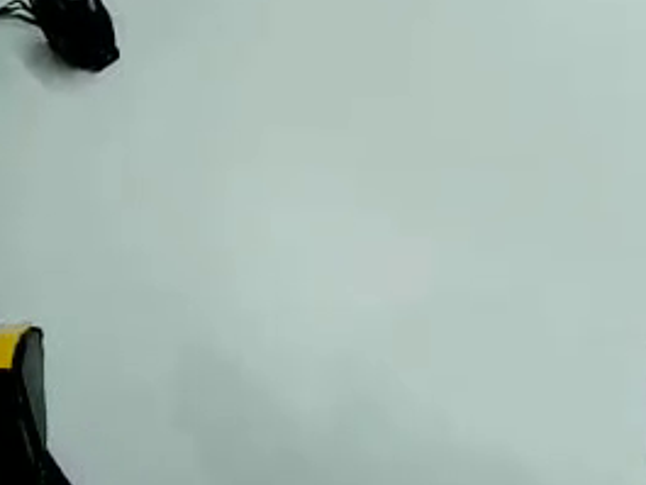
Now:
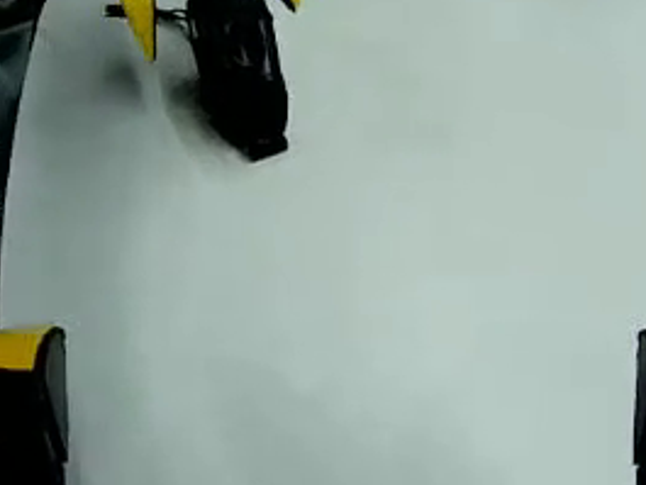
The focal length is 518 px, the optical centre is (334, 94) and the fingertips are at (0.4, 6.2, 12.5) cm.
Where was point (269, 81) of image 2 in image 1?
[95, 11]
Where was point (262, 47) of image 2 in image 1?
out of view
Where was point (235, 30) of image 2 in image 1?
out of view
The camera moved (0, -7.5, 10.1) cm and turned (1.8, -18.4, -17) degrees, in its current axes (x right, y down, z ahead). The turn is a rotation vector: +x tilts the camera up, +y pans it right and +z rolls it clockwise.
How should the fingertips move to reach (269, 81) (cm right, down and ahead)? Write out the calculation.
In image 1: (95, 11)
Lens distortion: too large to triangulate
Estimated depth ≈ 29.7 cm
Right of the camera = (x − centre x) × depth / focal length = (269 − 334) × 29.7 / 518 = -3.7 cm
Down from the camera = (y − centre y) × depth / focal length = (81 − 94) × 29.7 / 518 = -0.7 cm
Offset = (right, down, depth) − fingertips = (-3.7, -0.7, 29.7) − (0.4, 6.2, 12.5) = (-4.1, -6.9, 17.2) cm
Between the fingers? no
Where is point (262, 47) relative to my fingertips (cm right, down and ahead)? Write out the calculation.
In image 1: out of view, so can't triangulate
Estimated depth ≈ 29.4 cm
Right of the camera = (x − centre x) × depth / focal length = (262 − 334) × 29.4 / 518 = -4.1 cm
Down from the camera = (y − centre y) × depth / focal length = (47 − 94) × 29.4 / 518 = -2.7 cm
Offset = (right, down, depth) − fingertips = (-4.1, -2.7, 29.4) − (0.4, 6.2, 12.5) = (-4.5, -8.9, 16.9) cm
Between the fingers? no
